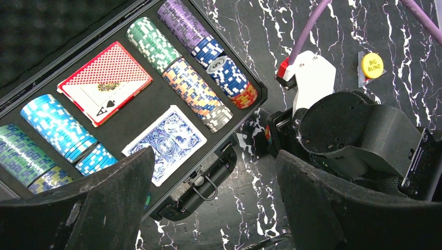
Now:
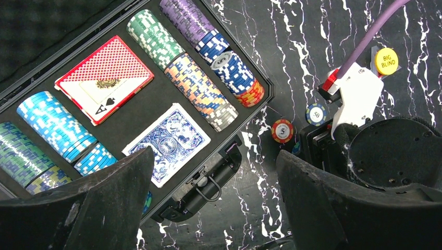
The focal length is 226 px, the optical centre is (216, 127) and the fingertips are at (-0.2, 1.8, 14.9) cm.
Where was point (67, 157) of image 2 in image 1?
[69, 157]
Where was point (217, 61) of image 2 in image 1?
[212, 65]
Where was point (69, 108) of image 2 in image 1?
[70, 110]
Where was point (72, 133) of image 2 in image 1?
[74, 134]
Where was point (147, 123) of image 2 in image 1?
[145, 124]
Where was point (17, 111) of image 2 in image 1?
[21, 113]
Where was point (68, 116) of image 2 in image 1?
[70, 118]
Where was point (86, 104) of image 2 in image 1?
[87, 107]
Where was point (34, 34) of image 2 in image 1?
[38, 40]
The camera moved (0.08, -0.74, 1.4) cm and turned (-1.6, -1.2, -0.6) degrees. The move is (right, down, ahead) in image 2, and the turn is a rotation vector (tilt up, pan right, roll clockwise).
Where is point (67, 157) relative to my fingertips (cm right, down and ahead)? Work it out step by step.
Match in image 1: (69, 157)
Lens distortion: small
Corrected for the turn = (69, 157) rotated by (1.6, 1.2, 0.6) degrees = (76, 149)
Parallax in x = 76 - 67 = 9 px, too small to triangulate
Depth ≈ 24.8 cm
Right of the camera ≈ -16.6 cm
Down from the camera ≈ 3.3 cm
From the fingertips = (right, down, depth) - fingertips = (-16.6, 3.3, 24.8) - (-0.2, 1.8, 14.9) = (-16.4, 1.5, 9.9) cm
Between the fingers? no
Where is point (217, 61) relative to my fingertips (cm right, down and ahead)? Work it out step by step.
Match in image 1: (212, 65)
Lens distortion: small
Corrected for the turn = (212, 65) rotated by (1.6, 1.2, 0.6) degrees = (217, 58)
Parallax in y = 58 - 61 = -3 px, too small to triangulate
Depth ≈ 29.4 cm
Right of the camera = (x - centre x) × depth / focal length = (217 - 216) × 29.4 / 226 = 0.1 cm
Down from the camera = (y - centre y) × depth / focal length = (61 - 127) × 29.4 / 226 = -8.6 cm
From the fingertips = (right, down, depth) - fingertips = (0.1, -8.6, 29.4) - (-0.2, 1.8, 14.9) = (0.3, -10.4, 14.5) cm
Between the fingers? no
